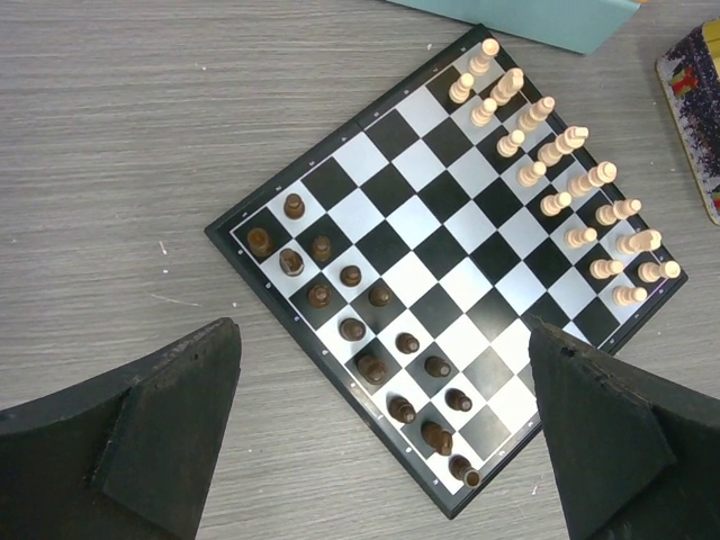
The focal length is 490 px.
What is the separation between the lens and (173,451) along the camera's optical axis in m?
0.10

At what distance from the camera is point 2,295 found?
354mm

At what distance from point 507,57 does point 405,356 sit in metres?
0.26

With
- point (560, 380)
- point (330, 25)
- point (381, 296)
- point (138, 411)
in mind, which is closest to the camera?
point (138, 411)

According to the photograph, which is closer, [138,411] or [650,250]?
[138,411]

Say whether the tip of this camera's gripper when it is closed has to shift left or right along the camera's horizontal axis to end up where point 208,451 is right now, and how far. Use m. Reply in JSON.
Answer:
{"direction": "left", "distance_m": 0.046}

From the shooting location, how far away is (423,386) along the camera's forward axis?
0.36 m

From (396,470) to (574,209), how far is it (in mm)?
252

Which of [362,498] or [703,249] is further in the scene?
[703,249]

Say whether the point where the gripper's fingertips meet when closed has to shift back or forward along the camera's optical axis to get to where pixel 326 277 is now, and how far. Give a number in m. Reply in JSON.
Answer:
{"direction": "forward", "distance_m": 0.213}

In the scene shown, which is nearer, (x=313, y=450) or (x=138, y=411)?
(x=138, y=411)

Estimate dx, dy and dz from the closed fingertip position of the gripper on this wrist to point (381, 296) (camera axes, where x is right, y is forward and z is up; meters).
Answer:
(0.009, 0.209, -0.001)

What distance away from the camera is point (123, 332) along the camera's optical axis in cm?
36.0

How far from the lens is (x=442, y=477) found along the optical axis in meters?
0.35

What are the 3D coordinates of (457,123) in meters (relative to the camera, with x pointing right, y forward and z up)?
(0.079, 0.387, 0.118)

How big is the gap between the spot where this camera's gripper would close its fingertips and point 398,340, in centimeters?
21.5

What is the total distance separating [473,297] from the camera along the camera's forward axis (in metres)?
0.37

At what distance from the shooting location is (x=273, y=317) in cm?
37.2

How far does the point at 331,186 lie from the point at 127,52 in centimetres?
18.8

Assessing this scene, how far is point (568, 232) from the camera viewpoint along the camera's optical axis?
37.8 centimetres

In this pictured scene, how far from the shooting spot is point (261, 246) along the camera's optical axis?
33.3 centimetres

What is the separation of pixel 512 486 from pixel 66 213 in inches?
15.58

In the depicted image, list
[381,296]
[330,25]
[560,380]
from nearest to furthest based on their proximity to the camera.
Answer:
[560,380], [381,296], [330,25]

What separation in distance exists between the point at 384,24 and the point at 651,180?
27.3 cm

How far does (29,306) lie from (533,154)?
39.6 centimetres

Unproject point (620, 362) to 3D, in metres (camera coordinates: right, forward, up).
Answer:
(0.057, 0.102, -0.020)

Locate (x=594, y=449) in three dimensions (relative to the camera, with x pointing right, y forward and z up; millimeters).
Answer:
(49, 99, -38)
